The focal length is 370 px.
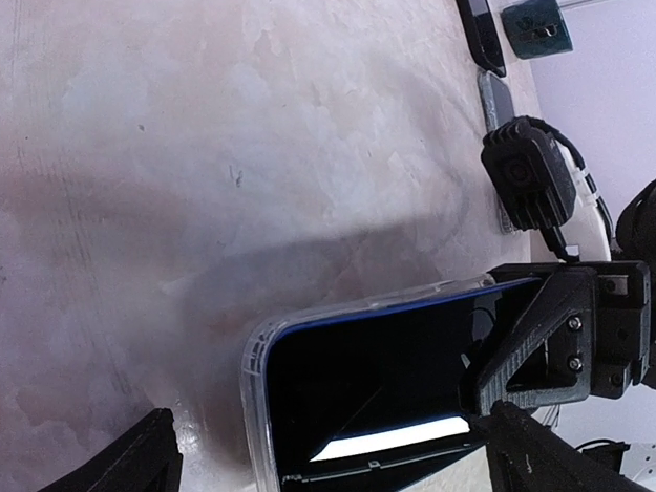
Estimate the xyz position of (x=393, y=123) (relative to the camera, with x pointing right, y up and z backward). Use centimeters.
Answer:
(3.4, 6.5, -18.8)

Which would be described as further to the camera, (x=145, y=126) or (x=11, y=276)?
(x=145, y=126)

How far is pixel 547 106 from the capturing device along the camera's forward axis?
1.871 ft

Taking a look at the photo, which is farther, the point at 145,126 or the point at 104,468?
the point at 145,126

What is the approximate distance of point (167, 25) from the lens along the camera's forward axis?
0.101 metres

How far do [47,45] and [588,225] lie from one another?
23.6 centimetres

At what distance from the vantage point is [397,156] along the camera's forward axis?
7.39 inches

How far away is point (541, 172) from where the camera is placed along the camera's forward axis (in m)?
0.148

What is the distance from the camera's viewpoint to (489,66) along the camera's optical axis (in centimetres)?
30.5

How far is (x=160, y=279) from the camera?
3.92 inches

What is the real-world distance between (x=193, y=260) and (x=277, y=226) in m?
0.035

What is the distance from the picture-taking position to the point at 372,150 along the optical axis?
17.3 centimetres

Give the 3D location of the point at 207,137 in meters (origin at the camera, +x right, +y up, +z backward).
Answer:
(-0.039, 0.035, -0.112)

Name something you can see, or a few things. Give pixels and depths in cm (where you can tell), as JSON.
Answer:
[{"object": "clear case", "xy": [255, 414]}, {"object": "phone", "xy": [379, 383], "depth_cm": 11.2}]

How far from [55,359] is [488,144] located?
19.0 centimetres

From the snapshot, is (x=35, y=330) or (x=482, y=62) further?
(x=482, y=62)

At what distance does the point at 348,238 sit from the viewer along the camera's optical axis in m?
0.157

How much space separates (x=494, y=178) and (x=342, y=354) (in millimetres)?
120
